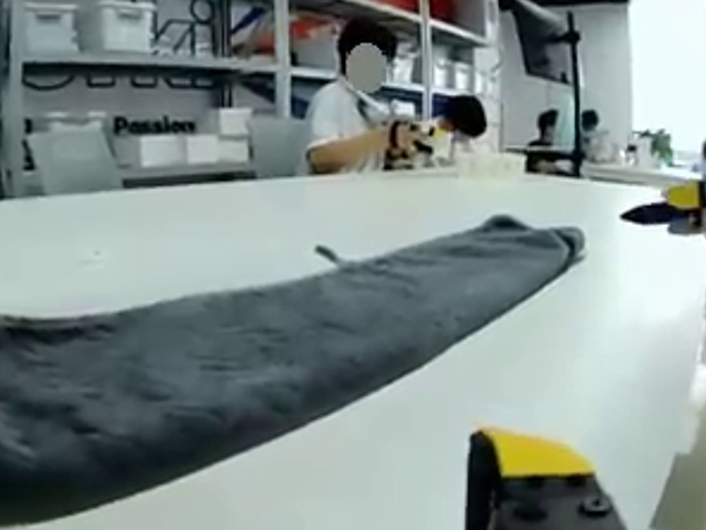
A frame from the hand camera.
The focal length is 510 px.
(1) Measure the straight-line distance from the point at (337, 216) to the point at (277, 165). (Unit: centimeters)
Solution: Approx. 147.0 cm.
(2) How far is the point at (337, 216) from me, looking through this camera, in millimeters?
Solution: Approx. 925 mm.
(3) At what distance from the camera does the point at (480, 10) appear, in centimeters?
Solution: Approx. 471.2 cm.
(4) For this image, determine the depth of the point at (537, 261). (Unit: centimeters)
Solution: Approx. 55.2 cm.
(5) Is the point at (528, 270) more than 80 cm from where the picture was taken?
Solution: No.
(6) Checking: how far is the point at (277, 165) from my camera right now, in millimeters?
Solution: Approx. 2310 mm.
